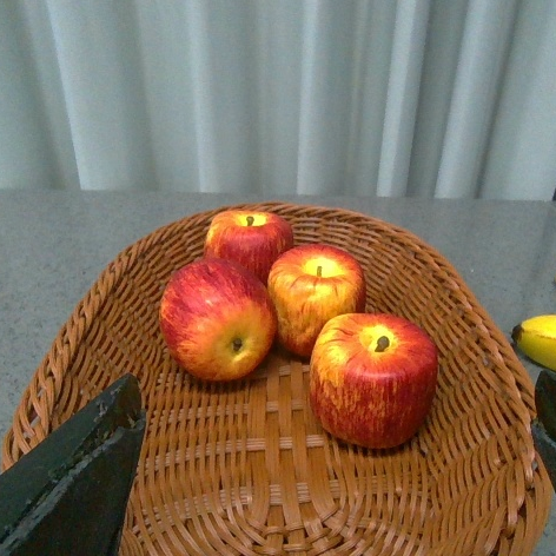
- Work out how far the gripper fingertips are from the brown wicker basket at (x=465, y=310). Answer in a sentence.
- Distance from the claw tips to the brown wicker basket at (x=465, y=310) is estimated at 20.3 cm.
